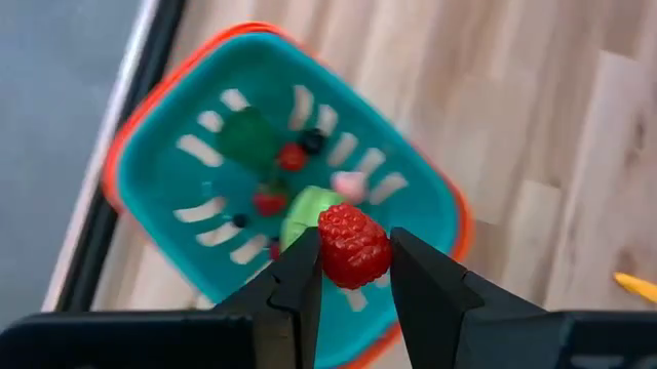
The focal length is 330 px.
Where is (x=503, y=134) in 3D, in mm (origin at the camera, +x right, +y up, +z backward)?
(167, 51, -320)

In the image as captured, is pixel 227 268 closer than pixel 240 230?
Yes

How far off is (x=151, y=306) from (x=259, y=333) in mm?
333

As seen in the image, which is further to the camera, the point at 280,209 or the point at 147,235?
the point at 280,209

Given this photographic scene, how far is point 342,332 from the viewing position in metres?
0.24

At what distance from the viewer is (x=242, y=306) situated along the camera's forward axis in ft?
0.19

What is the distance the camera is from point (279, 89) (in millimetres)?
286

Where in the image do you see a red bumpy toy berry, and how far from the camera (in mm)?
(354, 244), 97 mm

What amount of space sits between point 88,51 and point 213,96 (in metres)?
1.30

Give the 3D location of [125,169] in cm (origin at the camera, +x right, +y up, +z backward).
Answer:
(-14.1, 1.2, -22.7)

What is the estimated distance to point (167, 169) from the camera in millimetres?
267

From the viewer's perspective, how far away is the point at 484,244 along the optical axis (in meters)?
0.31

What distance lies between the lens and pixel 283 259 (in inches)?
3.11

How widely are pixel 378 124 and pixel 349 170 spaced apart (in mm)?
97

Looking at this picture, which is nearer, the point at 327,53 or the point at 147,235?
the point at 147,235

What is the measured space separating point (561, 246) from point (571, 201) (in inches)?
1.74

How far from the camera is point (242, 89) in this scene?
0.910 ft

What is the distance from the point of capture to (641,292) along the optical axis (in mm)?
294
